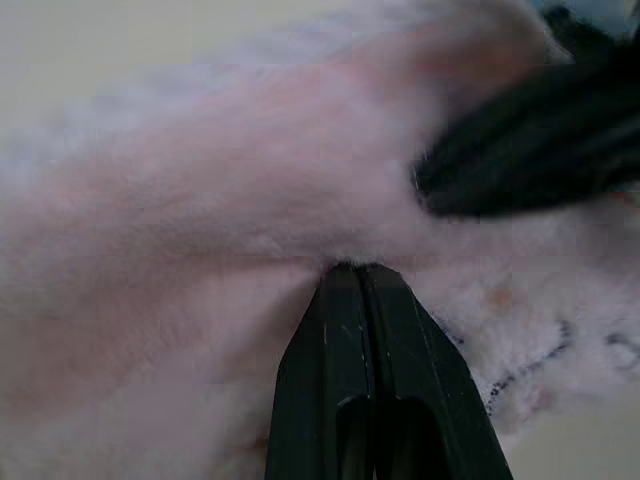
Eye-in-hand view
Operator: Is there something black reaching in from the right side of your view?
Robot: Yes
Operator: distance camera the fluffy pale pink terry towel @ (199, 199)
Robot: ~7.7 cm
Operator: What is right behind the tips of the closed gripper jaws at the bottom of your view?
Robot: Fluffy pale pink fabric
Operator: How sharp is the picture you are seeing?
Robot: It is rather soft and blurry, especially toward the top of the fabric.
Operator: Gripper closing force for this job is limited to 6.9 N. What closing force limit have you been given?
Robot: 6.9 N
